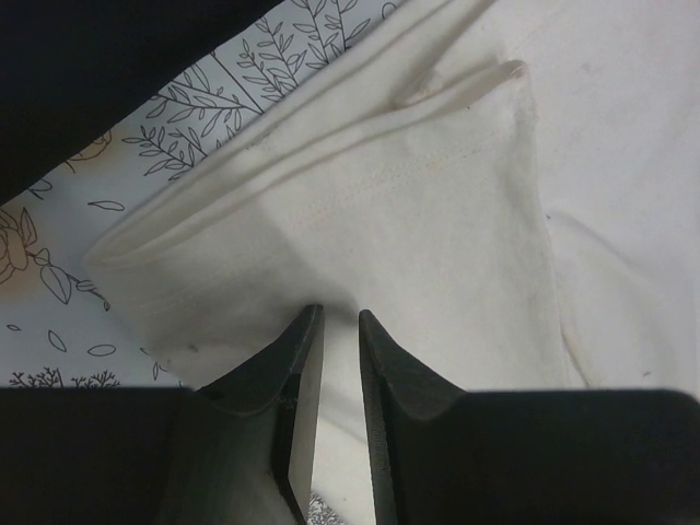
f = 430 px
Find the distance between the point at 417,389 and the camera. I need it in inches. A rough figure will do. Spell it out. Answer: three inches
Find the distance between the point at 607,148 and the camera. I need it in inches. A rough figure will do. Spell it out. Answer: seven inches
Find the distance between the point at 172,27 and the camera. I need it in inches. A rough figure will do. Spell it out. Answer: four inches
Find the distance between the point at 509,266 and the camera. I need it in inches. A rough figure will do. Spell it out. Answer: seven inches
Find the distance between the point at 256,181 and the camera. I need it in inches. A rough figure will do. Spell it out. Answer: five inches
